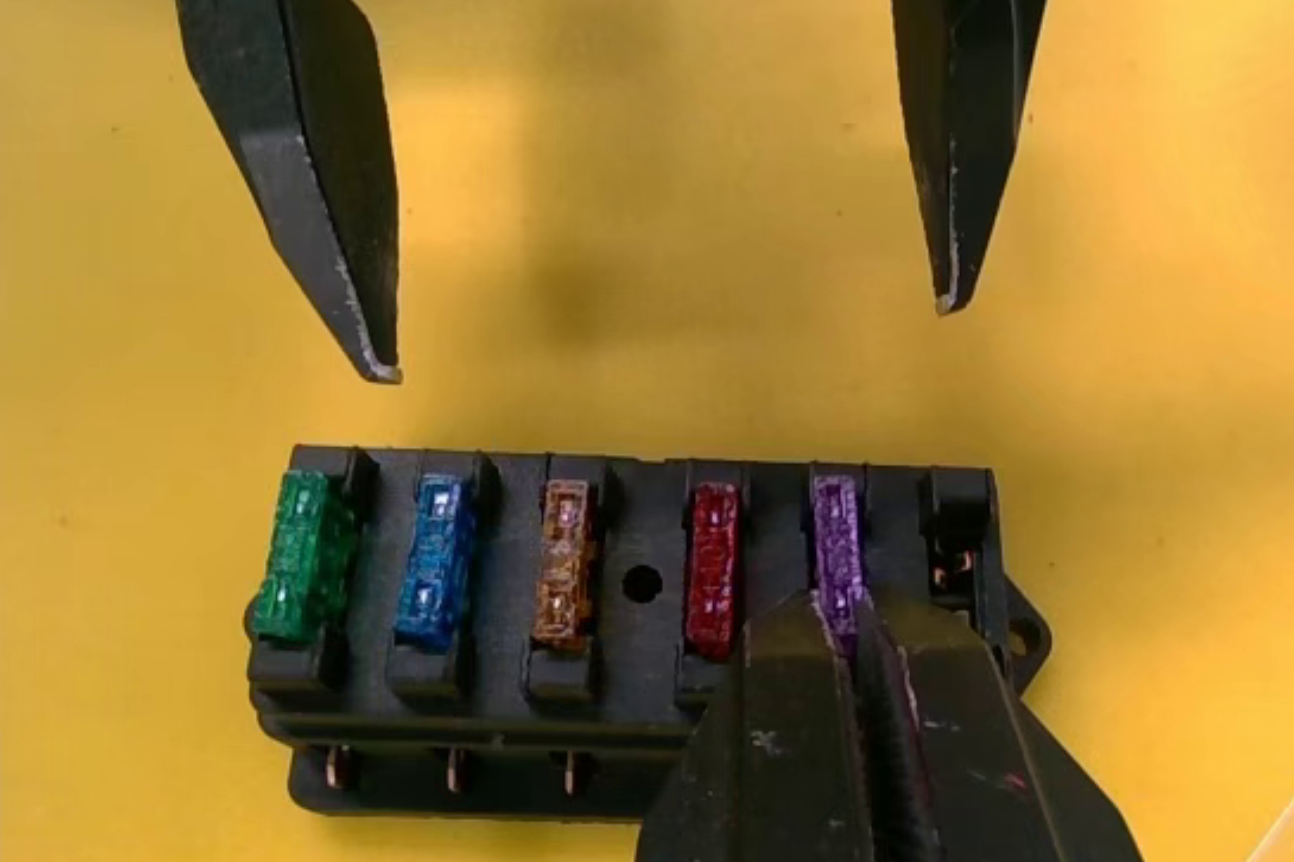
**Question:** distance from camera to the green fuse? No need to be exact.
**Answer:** 10 centimeters

